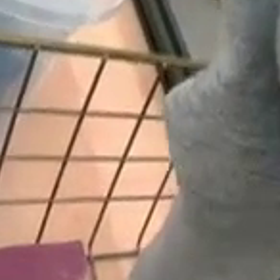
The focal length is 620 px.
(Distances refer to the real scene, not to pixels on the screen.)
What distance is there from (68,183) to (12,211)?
0.04m

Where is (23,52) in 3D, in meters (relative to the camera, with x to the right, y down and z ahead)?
(-0.044, -0.036, 0.276)

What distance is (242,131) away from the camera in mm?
105

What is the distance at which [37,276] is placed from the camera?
30.8cm

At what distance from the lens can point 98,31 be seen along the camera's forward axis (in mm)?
488

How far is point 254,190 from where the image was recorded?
11.1 cm

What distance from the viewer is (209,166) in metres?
0.11

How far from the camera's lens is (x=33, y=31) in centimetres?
26.3

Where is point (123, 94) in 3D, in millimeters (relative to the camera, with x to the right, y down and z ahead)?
(-8, -32, 456)

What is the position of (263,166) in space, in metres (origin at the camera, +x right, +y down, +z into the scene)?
(0.021, 0.005, 0.107)

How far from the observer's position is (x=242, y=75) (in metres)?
0.10

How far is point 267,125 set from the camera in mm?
103

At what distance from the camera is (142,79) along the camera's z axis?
47.4 centimetres
